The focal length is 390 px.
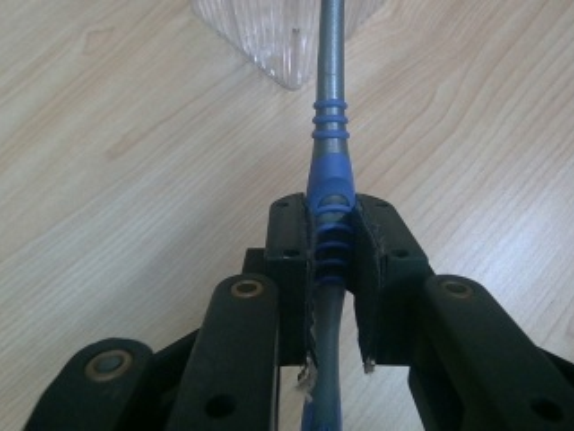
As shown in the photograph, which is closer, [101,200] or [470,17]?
[101,200]

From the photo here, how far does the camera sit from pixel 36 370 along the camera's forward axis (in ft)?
0.59

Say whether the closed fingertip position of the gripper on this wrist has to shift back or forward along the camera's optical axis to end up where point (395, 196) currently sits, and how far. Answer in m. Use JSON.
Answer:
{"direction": "forward", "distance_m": 0.084}

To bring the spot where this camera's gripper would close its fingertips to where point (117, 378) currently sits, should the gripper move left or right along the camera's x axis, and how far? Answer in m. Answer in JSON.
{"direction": "left", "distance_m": 0.035}

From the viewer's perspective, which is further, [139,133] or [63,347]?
[139,133]

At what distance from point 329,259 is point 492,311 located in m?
0.04

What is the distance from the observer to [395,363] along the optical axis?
0.264 feet

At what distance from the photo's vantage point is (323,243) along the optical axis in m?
0.10

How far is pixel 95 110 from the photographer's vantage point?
0.21 m

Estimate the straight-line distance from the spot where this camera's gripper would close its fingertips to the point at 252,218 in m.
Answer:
0.09

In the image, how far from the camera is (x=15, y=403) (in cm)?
17.7

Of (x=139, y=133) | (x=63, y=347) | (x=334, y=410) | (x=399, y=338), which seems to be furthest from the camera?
(x=139, y=133)

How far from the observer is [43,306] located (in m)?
0.19

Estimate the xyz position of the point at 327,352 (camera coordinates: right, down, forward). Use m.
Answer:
(0.010, 0.035, 0.099)

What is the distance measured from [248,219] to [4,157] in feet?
0.43

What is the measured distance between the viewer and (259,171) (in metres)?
0.20

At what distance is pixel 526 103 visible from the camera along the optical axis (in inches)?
8.22

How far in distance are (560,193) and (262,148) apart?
156 mm

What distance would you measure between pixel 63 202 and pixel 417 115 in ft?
0.61

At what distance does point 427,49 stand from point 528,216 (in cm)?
10.5

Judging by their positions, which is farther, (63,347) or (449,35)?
(449,35)

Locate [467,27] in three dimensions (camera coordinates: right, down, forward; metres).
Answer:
(0.102, -0.106, 0.217)

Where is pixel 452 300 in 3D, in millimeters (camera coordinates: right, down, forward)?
(29, 15, 68)

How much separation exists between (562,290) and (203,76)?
0.21 meters

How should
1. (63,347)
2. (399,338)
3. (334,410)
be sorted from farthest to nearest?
1. (63,347)
2. (334,410)
3. (399,338)

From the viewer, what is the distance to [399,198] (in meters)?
0.20

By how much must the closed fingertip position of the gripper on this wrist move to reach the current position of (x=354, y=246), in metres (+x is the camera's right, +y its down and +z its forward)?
(0.006, 0.000, -0.016)
